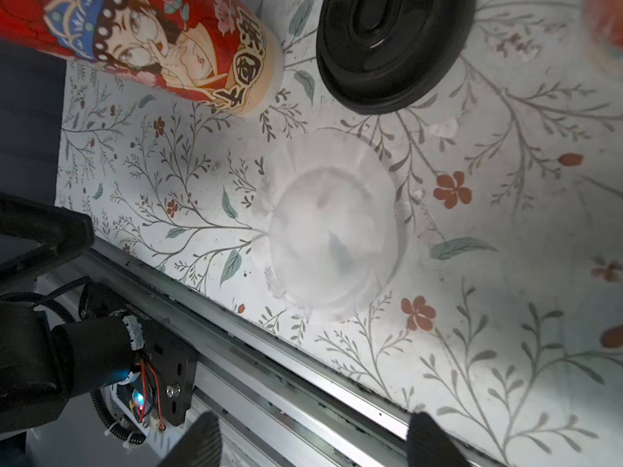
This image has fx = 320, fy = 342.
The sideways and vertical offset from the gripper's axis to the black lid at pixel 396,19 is 2 inches right and 4 inches up.
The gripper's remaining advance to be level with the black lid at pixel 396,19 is 5 inches.
